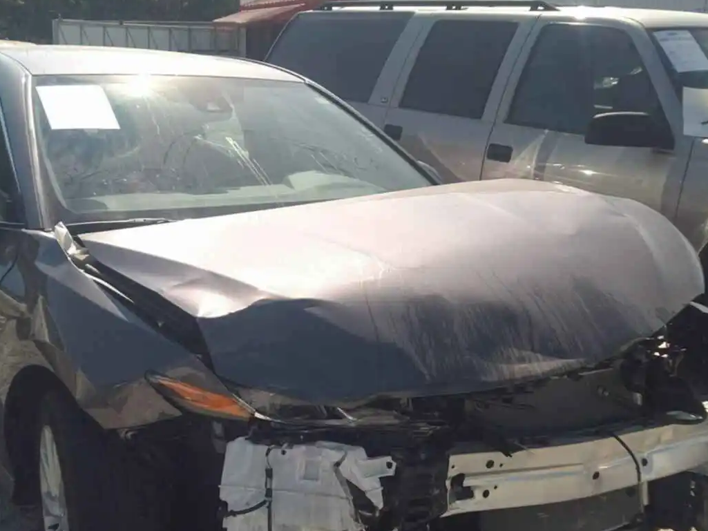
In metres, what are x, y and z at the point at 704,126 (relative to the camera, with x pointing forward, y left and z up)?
(5.18, -1.82, 0.72)

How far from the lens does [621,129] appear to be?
5.09 metres

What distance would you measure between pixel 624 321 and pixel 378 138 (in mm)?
1808

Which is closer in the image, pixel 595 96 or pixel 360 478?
pixel 360 478

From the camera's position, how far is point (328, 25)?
23.2 ft

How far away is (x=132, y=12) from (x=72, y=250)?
5755 centimetres

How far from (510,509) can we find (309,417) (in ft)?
2.01

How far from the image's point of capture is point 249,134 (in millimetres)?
3799

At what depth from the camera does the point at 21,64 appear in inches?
145

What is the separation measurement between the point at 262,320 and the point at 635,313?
1.09 metres

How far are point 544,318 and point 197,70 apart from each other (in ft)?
6.81

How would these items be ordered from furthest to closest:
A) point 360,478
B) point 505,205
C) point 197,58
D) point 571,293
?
point 197,58 > point 505,205 > point 571,293 > point 360,478

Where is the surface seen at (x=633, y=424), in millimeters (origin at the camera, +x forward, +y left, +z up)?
(2729, -777, -444)

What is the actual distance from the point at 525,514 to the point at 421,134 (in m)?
3.91

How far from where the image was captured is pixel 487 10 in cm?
625

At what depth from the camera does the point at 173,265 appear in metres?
2.58

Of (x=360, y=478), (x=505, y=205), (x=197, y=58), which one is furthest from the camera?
(x=197, y=58)

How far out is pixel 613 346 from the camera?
2618 mm

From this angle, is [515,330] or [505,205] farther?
[505,205]

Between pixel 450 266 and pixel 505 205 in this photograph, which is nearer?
pixel 450 266

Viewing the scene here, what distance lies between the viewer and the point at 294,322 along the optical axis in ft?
7.63

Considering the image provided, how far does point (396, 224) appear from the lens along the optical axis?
2.90m

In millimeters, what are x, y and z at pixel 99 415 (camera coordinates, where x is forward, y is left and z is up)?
(2501, 664, -390)
